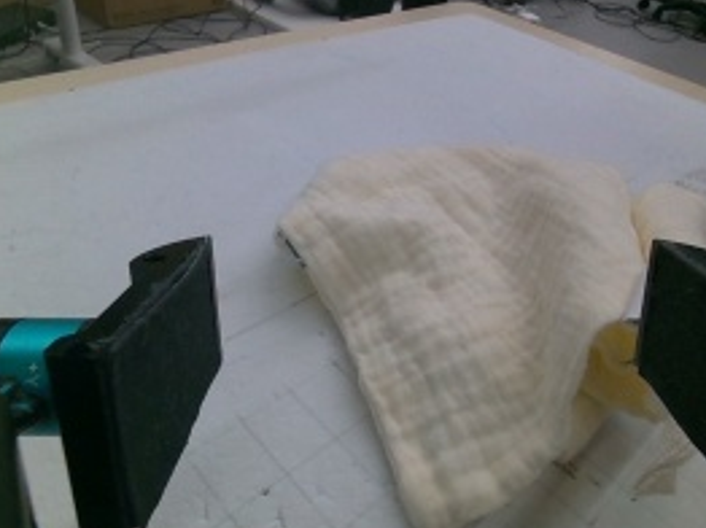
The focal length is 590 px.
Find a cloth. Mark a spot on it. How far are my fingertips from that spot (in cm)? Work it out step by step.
Where the fingertips would meet: at (422, 284), depth ≈ 11.4 cm
Cloth: at (475, 313), depth ≈ 20.3 cm
Ahead = object depth − fingertip depth = 20.3 − 11.4 = 8.9 cm
Right of the fingertips ≈ 2.6 cm
Down from the fingertips ≈ 1.6 cm
Straight-line distance = √(ahead² + right² + down²) = √(8.9² + 2.6² + 1.6²) = 9.4 cm
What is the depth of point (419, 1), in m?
1.407
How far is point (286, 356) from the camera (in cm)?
21.2
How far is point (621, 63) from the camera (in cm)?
52.8
